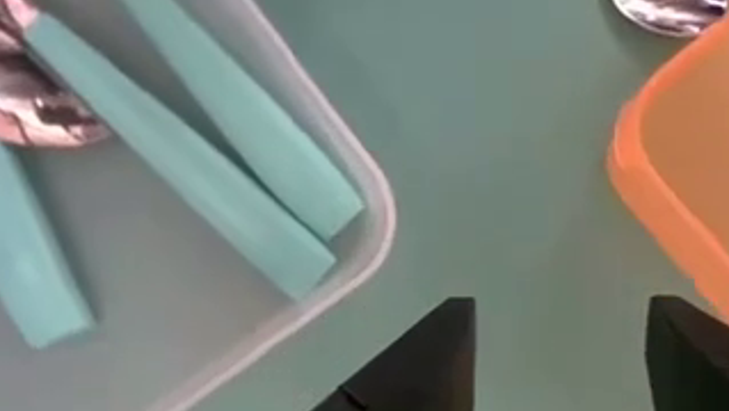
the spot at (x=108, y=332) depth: 9.7 inches.
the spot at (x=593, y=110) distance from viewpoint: 9.5 inches.
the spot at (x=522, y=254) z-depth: 9.5 inches.
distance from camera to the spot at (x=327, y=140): 9.7 inches.
